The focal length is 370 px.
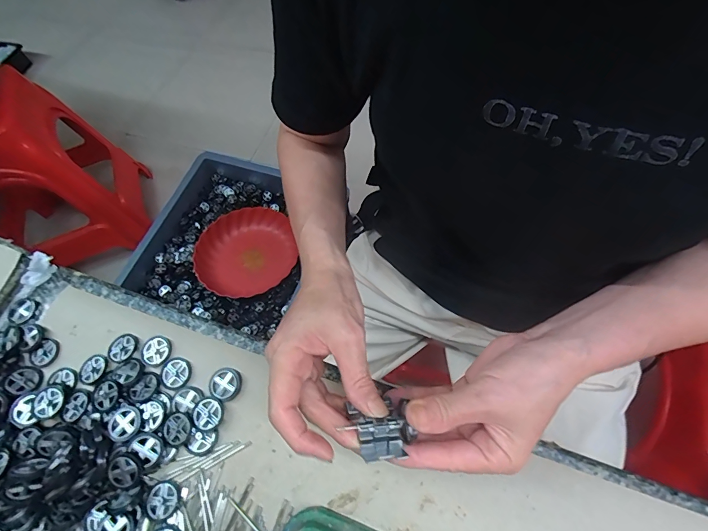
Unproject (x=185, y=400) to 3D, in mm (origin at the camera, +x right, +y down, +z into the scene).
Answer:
(-145, 116, 320)

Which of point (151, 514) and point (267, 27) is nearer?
point (151, 514)

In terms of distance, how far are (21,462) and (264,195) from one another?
2.391 feet

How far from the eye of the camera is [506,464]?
0.230 m

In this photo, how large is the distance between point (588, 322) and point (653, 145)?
0.124 meters

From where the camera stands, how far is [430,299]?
0.448 meters

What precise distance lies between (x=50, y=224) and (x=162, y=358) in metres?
1.237

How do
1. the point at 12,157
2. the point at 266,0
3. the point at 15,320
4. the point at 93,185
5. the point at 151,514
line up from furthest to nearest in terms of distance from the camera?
the point at 266,0 → the point at 93,185 → the point at 12,157 → the point at 15,320 → the point at 151,514

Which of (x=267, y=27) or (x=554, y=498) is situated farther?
(x=267, y=27)

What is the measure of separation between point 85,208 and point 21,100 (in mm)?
288

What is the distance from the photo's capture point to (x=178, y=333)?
0.353 metres

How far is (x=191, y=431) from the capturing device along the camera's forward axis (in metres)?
0.308

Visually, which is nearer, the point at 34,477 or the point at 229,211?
the point at 34,477

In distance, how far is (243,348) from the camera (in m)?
0.344

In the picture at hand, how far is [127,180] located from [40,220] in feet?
1.003

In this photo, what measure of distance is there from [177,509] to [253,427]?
0.077 metres

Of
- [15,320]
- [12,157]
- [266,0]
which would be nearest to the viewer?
[15,320]

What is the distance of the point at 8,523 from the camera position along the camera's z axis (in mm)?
275

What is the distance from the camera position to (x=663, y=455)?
0.525 metres

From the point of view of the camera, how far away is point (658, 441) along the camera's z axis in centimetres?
54.0

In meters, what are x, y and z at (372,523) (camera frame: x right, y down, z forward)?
(0.013, 0.188, 0.273)

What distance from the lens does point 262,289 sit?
818mm

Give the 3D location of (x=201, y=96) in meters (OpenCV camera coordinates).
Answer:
(-0.655, -0.728, 1.606)
